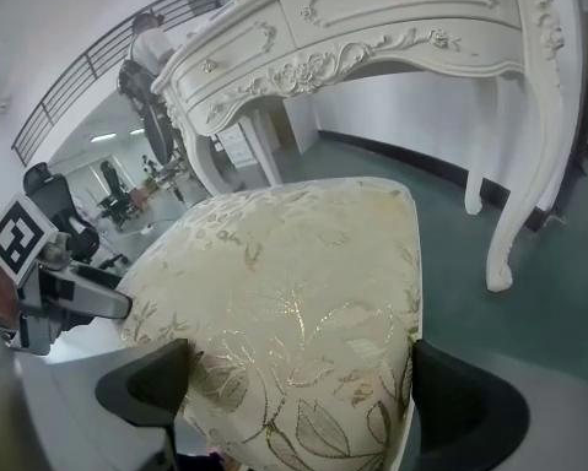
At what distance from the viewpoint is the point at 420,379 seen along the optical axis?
0.191 ft

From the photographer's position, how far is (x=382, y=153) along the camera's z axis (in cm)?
129.1

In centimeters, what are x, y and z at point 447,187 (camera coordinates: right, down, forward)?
(79.8, -27.0, 79.3)

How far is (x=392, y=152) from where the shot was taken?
1.182 meters

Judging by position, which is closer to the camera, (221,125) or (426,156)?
(221,125)

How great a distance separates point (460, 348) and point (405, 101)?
122.5cm

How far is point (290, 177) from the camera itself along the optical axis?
1478 mm

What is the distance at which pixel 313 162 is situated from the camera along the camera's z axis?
5.145ft

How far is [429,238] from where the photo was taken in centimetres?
62.7

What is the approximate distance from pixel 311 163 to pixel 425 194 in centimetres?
101.0

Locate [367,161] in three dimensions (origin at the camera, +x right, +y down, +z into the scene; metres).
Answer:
(0.540, -0.558, 1.279)

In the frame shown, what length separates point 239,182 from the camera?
1.883m

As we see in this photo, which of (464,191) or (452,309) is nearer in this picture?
(452,309)

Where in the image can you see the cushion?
[294,306]

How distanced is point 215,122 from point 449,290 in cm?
84.8

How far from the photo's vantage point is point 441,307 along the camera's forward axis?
43.7 cm

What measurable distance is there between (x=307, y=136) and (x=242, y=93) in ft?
5.807
